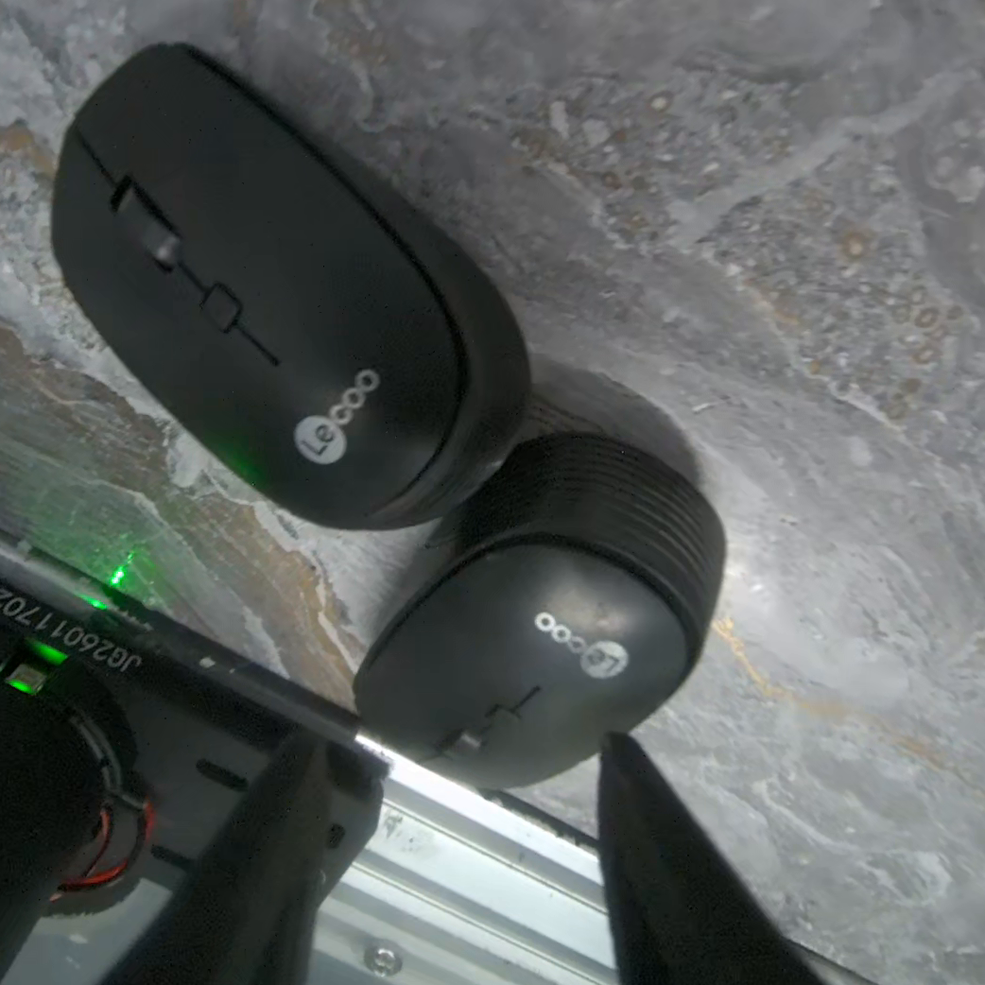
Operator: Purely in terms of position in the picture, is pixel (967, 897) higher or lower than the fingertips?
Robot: Lower
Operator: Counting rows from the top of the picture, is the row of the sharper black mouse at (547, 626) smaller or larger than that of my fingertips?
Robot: Smaller
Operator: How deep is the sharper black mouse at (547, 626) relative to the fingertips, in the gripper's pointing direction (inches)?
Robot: Approx. 1.3 in
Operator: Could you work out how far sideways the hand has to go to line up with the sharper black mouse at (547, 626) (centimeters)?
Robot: Right 1.6 cm
